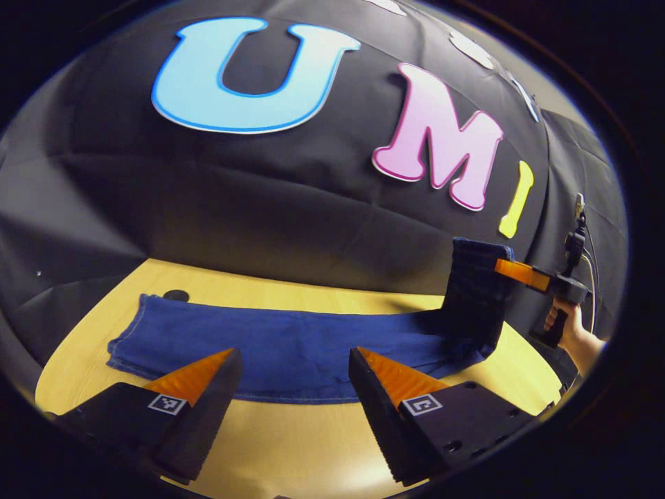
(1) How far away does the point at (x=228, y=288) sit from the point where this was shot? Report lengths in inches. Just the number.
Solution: 16.7
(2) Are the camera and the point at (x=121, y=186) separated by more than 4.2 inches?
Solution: yep
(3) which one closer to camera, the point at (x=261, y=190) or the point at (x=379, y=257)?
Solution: point at (x=261, y=190)
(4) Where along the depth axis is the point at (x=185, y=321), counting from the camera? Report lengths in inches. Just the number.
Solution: 11.1
